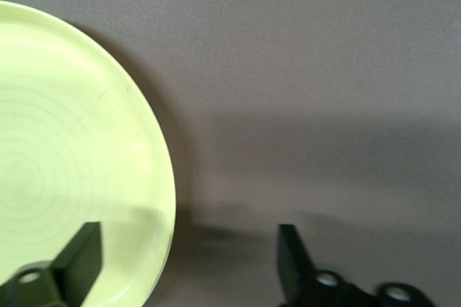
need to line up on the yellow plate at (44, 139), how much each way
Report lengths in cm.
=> 7.8 centimetres to the left and 4.2 centimetres up should do it.
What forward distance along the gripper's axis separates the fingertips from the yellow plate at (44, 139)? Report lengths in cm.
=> That'd be 2.2 centimetres.
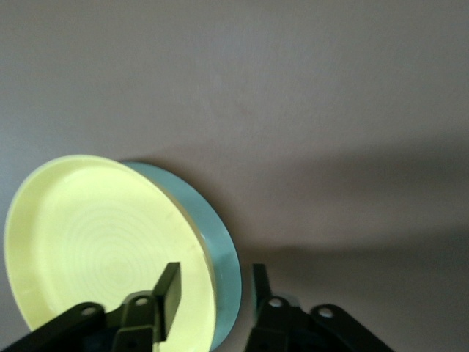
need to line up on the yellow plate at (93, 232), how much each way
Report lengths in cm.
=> 11.0 centimetres to the left and 0.4 centimetres up should do it.
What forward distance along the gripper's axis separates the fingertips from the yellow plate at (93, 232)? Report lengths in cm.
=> That'd be 7.8 centimetres.
